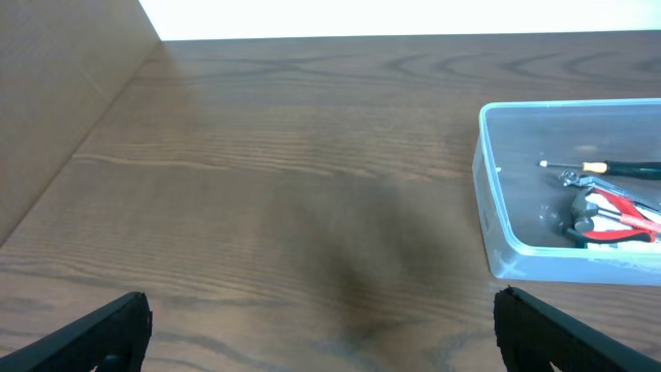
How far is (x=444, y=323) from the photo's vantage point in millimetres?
345

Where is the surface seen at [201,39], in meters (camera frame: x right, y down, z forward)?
(-0.285, -0.322, 0.727)

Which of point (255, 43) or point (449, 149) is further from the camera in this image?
point (255, 43)

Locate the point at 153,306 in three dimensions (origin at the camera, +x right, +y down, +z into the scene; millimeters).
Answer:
(-210, 139, 390)

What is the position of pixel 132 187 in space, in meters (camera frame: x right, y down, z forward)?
(-0.301, 0.000, 0.501)

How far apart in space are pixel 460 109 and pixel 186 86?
1.620 ft

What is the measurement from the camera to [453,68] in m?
0.573

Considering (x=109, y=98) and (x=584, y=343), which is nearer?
(x=584, y=343)

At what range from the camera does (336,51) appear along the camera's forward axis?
64.4 cm

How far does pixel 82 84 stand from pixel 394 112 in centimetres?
53.1

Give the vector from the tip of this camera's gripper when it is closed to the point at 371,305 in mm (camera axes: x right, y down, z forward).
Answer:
(43, 94, 268)

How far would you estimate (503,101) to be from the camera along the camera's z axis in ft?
1.698

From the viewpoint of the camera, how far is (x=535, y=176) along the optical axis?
0.433 metres

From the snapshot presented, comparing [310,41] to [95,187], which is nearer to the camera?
[95,187]

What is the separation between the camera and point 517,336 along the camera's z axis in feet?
0.274

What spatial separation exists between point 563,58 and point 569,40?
51 millimetres

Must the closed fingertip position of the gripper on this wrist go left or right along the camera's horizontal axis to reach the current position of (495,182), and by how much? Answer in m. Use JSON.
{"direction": "right", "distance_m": 0.158}

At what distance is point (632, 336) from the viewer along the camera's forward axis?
320mm

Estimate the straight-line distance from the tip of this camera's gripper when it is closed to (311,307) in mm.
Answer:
292

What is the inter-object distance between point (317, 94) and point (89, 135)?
1.333 feet

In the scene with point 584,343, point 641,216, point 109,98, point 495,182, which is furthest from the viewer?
point 109,98

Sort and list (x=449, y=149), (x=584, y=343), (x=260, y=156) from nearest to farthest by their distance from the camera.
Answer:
(x=584, y=343)
(x=449, y=149)
(x=260, y=156)

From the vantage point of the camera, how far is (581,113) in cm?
37.3

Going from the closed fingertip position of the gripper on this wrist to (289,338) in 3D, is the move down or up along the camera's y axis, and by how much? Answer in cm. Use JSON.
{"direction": "down", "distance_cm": 12.6}

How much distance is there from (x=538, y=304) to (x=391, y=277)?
30.9 cm

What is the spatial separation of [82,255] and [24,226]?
12.4 centimetres

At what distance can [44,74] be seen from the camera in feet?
1.664
